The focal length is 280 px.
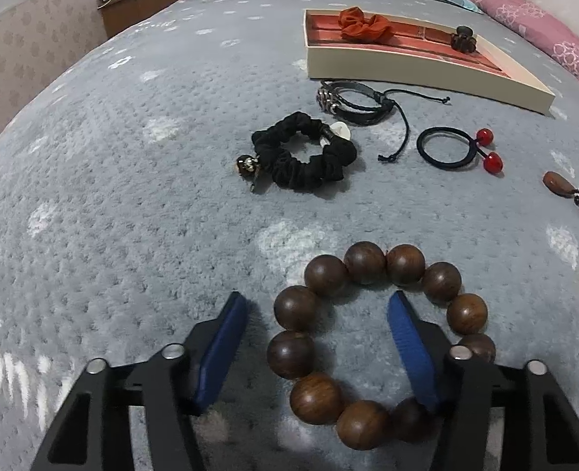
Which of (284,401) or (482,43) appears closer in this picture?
(284,401)

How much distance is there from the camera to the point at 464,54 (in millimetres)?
327

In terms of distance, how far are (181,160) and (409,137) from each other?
0.166 m

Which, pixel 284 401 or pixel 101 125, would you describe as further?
pixel 101 125

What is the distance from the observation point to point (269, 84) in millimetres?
240

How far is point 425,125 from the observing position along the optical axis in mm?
198

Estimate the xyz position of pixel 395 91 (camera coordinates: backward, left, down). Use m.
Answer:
(-0.230, -0.099, -0.138)

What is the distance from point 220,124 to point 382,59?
166 mm

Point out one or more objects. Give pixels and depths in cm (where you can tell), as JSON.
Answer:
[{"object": "wooden bead bracelet", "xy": [376, 343]}, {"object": "black leather bracelet", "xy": [353, 102]}, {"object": "dark flower clip", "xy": [463, 39], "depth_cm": 31.5}, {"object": "orange scrunchie", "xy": [364, 25], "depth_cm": 29.9}, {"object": "cream tray", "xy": [407, 70], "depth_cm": 22.8}, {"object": "black scrunchie", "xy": [305, 159]}]

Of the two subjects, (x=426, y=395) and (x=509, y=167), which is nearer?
(x=426, y=395)

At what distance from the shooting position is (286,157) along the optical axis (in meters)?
0.158

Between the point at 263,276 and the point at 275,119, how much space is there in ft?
0.429

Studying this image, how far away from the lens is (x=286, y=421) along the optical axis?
0.289 ft

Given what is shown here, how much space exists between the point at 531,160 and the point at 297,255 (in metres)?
0.228

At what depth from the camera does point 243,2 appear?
0.641m

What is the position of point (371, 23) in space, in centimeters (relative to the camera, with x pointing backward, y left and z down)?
(-31.7, -11.3, -31.5)

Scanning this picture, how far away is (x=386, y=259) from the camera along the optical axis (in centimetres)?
12.3

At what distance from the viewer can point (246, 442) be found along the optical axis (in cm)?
8.2
